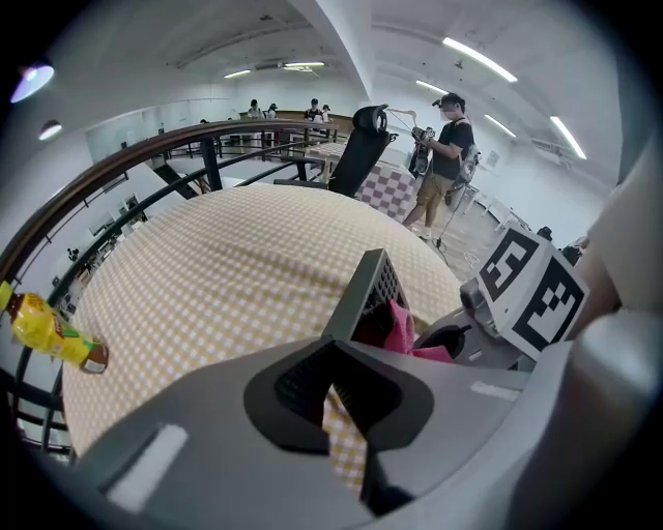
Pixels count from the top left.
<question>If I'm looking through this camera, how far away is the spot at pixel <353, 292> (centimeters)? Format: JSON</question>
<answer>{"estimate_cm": 14.1}</answer>
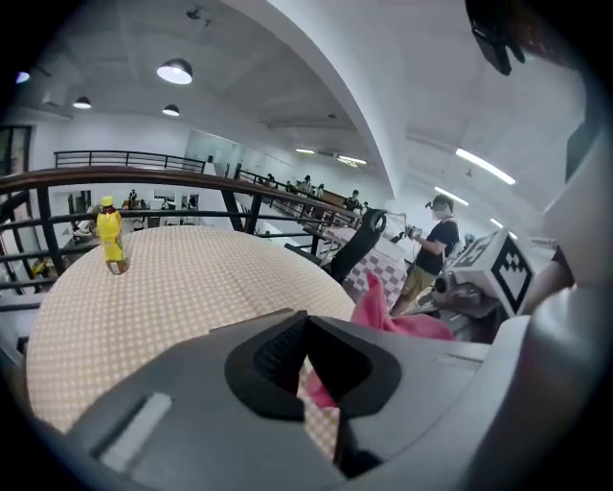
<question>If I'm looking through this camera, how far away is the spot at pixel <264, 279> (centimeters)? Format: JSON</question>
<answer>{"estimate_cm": 50.8}</answer>
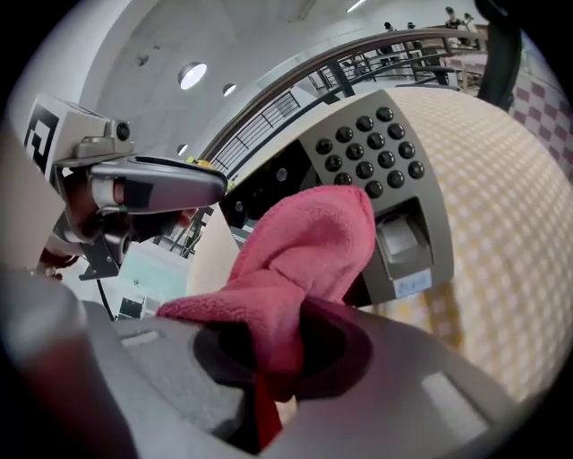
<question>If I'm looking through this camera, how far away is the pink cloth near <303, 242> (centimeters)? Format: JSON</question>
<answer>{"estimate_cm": 7.6}</answer>
